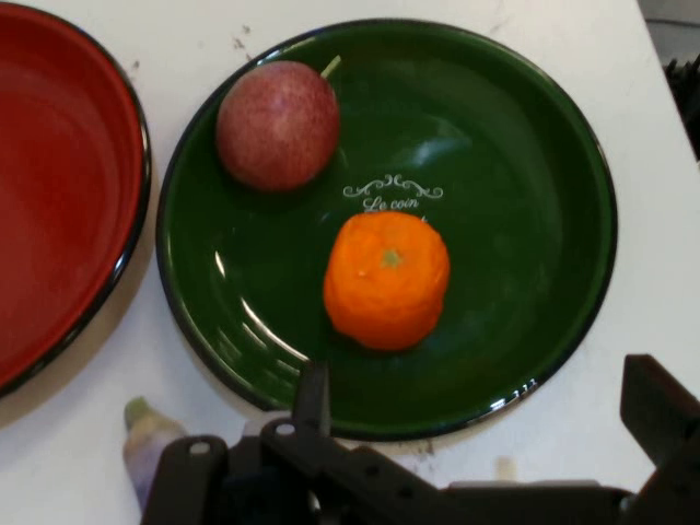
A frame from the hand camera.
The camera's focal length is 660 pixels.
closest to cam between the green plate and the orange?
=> orange
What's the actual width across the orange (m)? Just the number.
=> 0.054
